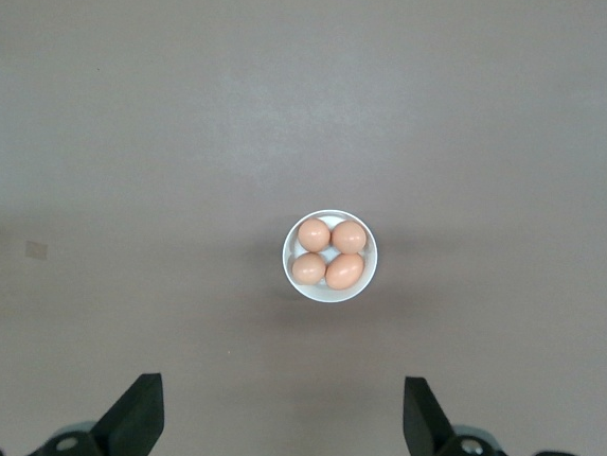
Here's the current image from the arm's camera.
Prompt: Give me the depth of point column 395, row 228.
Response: 55.5 centimetres

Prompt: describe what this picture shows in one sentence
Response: a small white bowl with four brown eggs sits on a plain grayish surface, with two dark gripper fingers at the bottom edge.

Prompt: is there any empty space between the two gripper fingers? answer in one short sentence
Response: yes, there's a gap between the two fingers.

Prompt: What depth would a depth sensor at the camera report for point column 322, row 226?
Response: 51.3 centimetres

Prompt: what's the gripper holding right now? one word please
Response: nothing

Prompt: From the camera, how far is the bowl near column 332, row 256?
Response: 53.5 centimetres

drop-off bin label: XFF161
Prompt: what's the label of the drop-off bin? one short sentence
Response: the drop-off bin label is XFF161.

